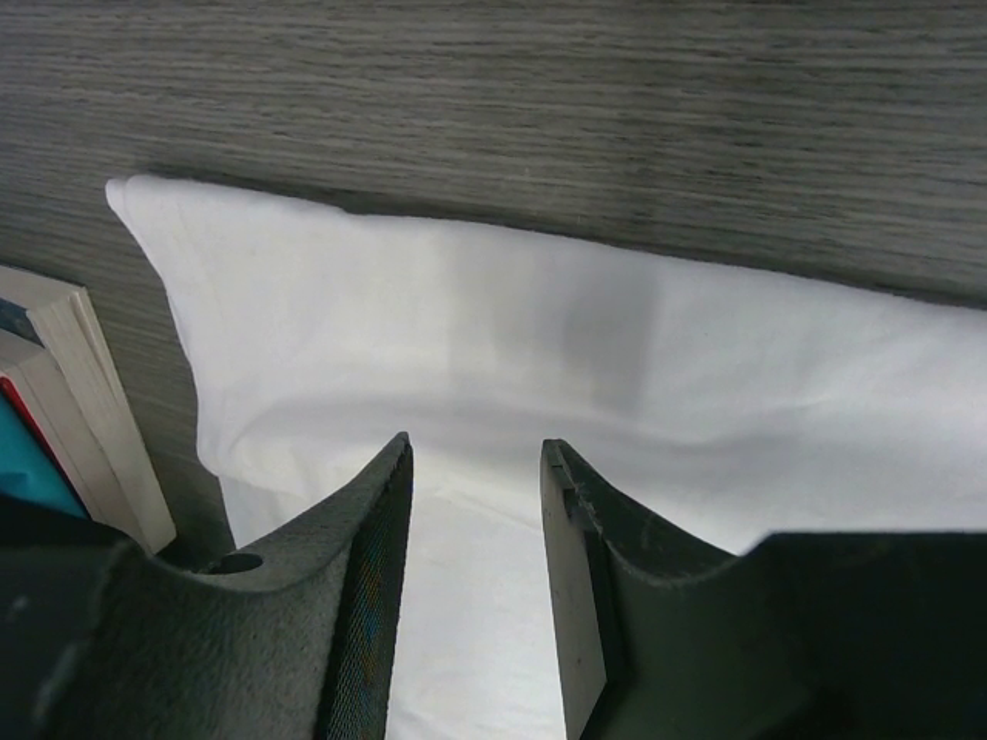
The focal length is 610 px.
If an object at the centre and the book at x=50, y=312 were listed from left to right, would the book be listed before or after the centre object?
Before.
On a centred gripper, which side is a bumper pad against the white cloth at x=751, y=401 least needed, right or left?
Left.
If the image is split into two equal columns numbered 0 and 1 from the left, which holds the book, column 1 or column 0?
Column 0.
